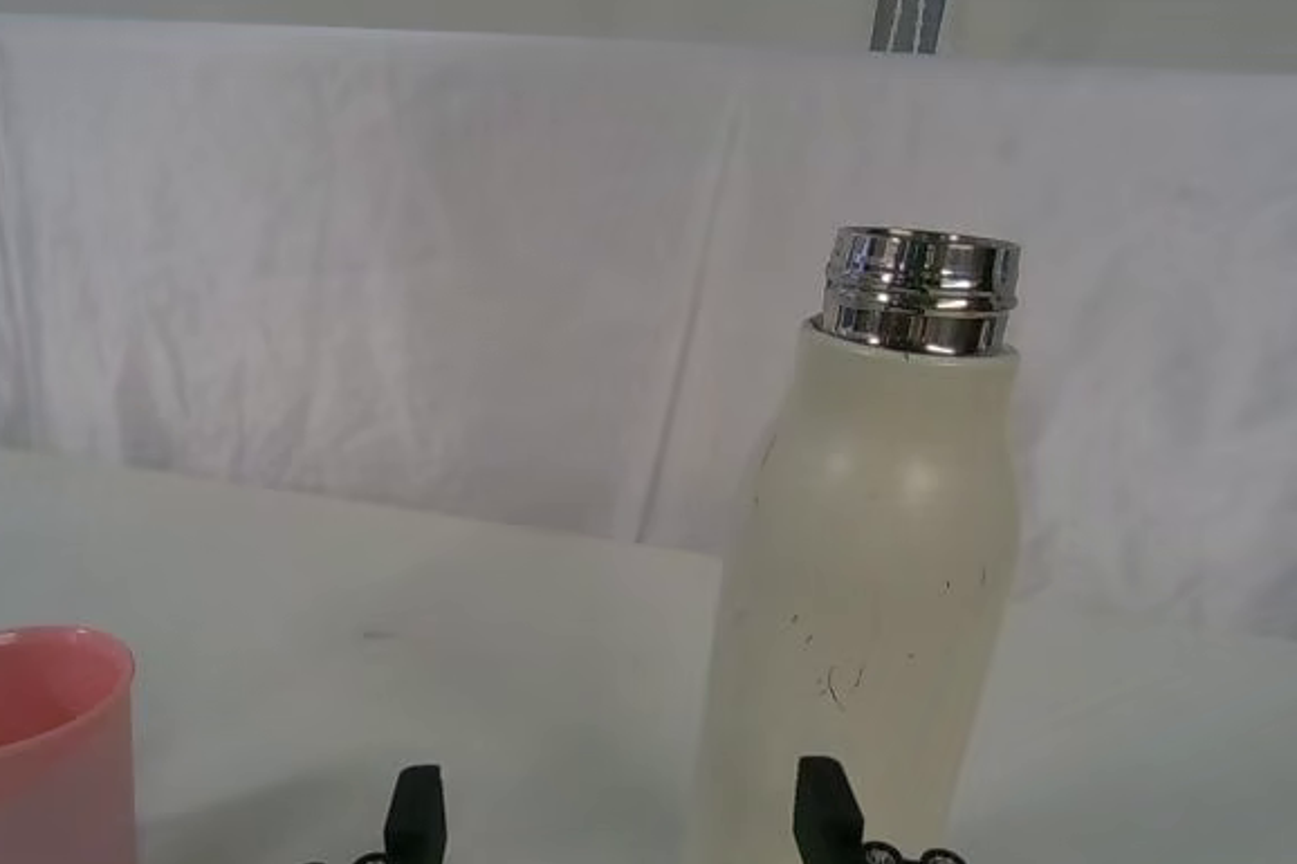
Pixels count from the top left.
Question: The cup lid at (923, 295) less wide than 1.8 inches?
Answer: yes

Question: What is the distance between the cup lid at (923, 295) and the thermos at (867, 645), measured point to point (inches)?
Answer: about 3.0 inches

Question: What would a ruler say the cup lid at (923, 295) is, lengthwise (inches)?
Answer: about 1.5 inches

